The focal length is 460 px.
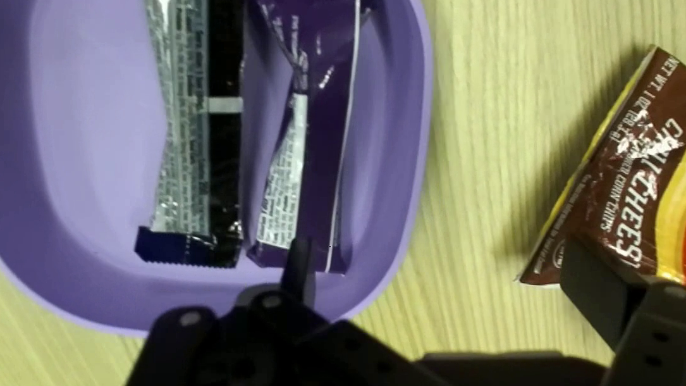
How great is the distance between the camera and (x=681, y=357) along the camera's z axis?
0.082 meters

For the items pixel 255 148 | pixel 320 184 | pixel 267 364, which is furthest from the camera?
pixel 255 148

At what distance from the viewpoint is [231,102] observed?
0.589ft

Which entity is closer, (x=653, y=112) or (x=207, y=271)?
(x=653, y=112)

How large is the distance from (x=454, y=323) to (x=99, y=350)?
19.3 centimetres

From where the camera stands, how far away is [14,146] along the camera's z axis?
20.2 centimetres

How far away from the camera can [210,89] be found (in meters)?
0.175

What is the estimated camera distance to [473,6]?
0.659ft

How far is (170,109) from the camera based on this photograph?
177 millimetres

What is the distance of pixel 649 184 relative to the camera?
19.8 cm

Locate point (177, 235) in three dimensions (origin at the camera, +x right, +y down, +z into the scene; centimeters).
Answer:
(-7.3, 1.9, 20.5)

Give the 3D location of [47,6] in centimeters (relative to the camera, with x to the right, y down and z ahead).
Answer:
(-12.1, -7.7, 19.4)

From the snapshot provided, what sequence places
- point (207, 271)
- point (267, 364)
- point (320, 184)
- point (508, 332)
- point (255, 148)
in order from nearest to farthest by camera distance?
1. point (267, 364)
2. point (320, 184)
3. point (255, 148)
4. point (207, 271)
5. point (508, 332)

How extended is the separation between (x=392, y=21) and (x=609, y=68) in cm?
10.6

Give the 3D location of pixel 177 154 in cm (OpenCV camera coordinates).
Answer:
(-6.5, -1.5, 18.5)

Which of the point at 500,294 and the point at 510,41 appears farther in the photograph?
the point at 500,294

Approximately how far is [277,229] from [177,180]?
0.045 m

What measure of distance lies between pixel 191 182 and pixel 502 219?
0.151 m

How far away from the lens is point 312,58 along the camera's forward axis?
0.168 m

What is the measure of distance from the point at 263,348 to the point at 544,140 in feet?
0.577

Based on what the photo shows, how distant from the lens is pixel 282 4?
16.8 cm

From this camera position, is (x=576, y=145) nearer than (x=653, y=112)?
No

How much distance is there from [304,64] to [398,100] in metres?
0.052
